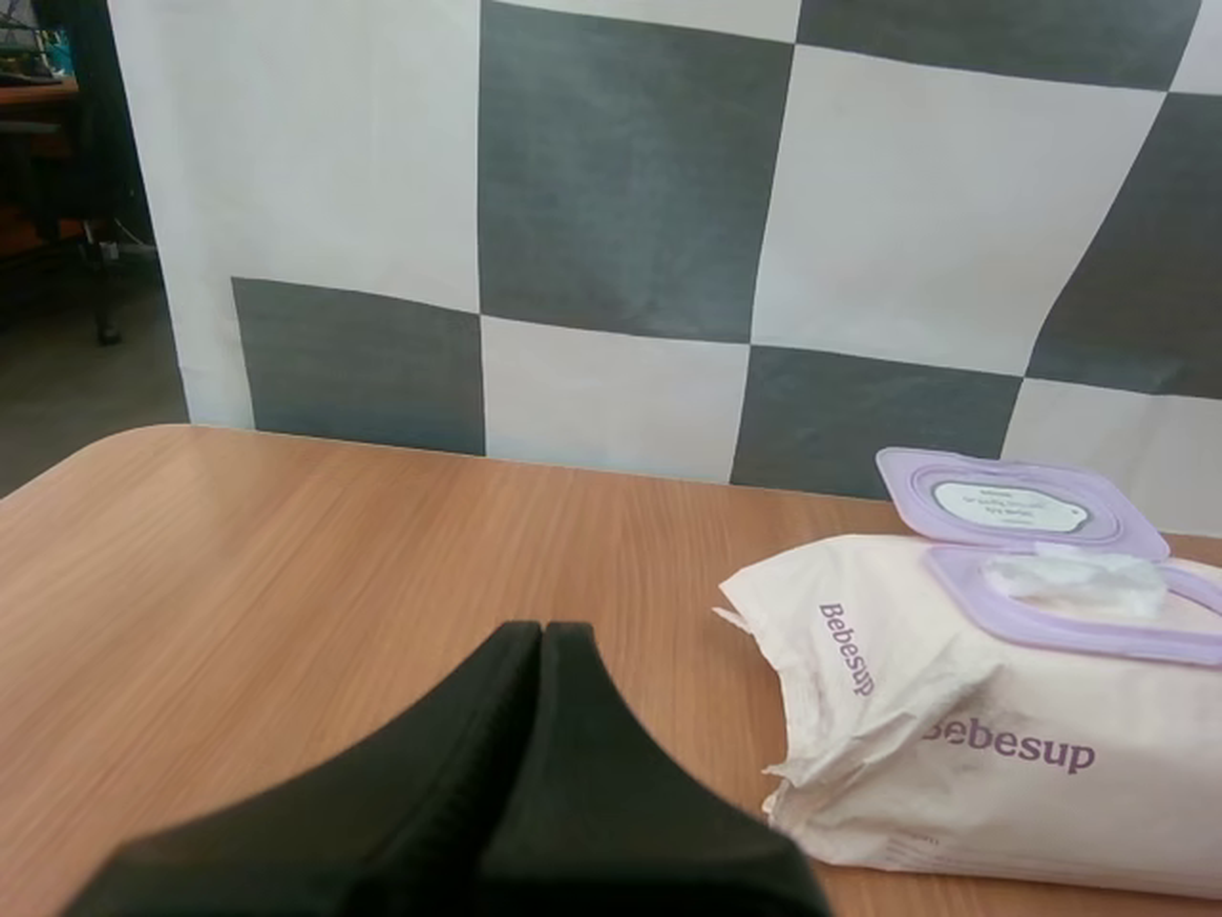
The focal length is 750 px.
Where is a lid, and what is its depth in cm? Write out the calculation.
Location: (951, 497)
Endpoints: (888, 489), (1148, 522)
Apparent size = sqrt((1148 - 888)^2 + (522 - 489)^2) = 262 px
Actual size ≈ 11.1 cm
Depth = focal length * actual size / apparent size = 750 * 11.1 / 262 = 31.8 cm
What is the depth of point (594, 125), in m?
0.370
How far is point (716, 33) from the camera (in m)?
0.344
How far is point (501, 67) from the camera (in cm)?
36.1
